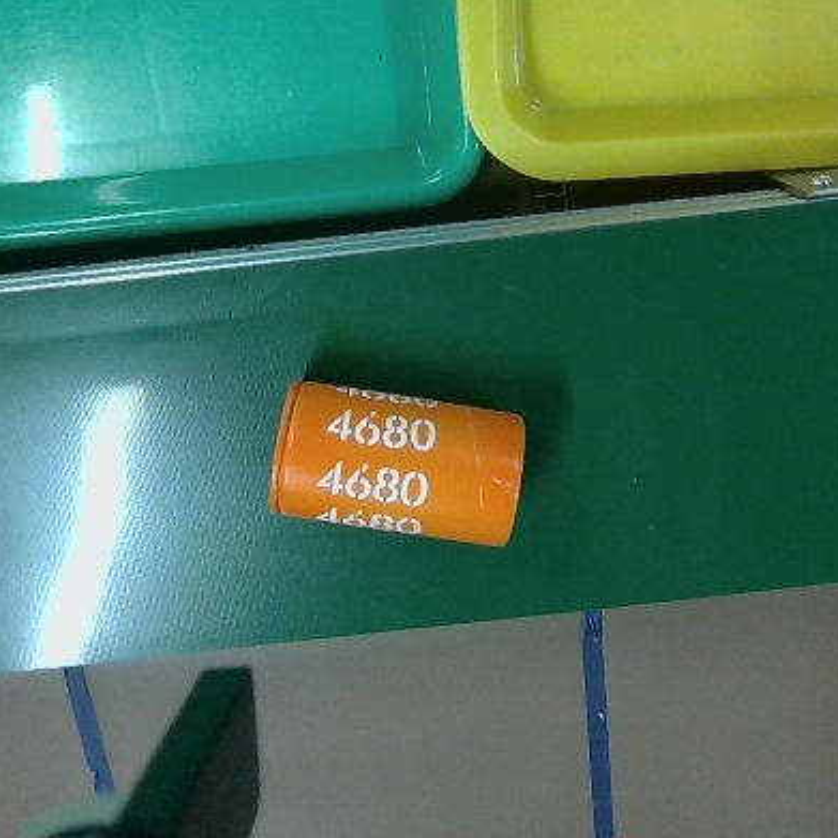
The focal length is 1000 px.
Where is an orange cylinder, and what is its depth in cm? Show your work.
Location: (380, 461)
Edges: (276, 445), (520, 481)
Size in the image = sqrt((520 - 276)^2 + (481 - 445)^2) = 247 px
Real size ≈ 8.1 cm
Distance = focal length * real size / size in the image = 1000 * 8.1 / 247 = 32.8 cm
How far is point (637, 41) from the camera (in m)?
0.382
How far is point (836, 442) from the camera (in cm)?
36.2
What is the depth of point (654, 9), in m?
0.379
